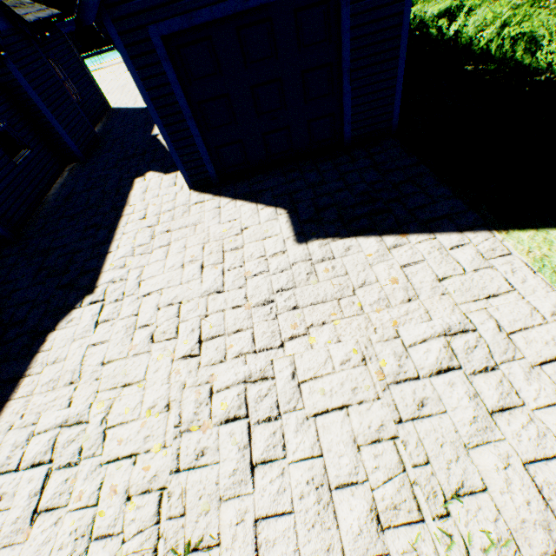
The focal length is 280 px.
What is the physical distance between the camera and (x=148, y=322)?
451cm

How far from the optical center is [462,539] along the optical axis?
7.59 feet

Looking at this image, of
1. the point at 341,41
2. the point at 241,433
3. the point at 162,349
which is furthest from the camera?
the point at 341,41

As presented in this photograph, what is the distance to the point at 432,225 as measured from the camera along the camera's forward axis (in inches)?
180

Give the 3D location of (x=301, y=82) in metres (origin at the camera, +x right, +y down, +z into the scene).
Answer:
(0.47, -3.98, 5.67)

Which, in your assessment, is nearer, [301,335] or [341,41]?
[301,335]

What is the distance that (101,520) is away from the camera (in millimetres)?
2922

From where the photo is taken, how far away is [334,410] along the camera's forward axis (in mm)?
3131

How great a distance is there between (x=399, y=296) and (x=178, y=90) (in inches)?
218

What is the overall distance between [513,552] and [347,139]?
704 centimetres

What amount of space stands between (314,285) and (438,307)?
5.54ft

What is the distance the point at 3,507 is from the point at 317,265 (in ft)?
16.2

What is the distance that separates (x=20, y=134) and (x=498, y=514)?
12.8 meters

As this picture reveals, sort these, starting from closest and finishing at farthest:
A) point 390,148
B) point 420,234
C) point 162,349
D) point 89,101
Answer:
point 162,349 → point 420,234 → point 390,148 → point 89,101

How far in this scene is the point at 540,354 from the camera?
10.0ft

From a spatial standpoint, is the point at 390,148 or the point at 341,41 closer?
the point at 341,41

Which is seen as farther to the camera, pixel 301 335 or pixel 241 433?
pixel 301 335

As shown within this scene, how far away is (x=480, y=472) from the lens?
2.55 m

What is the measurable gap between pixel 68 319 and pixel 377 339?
5.19 metres

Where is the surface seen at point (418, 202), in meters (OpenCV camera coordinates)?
(2.52, -1.35, 4.99)

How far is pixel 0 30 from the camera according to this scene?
7.59 meters

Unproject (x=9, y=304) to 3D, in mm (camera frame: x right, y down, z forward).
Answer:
(-5380, 530, 5562)

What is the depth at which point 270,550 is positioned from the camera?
8.24ft
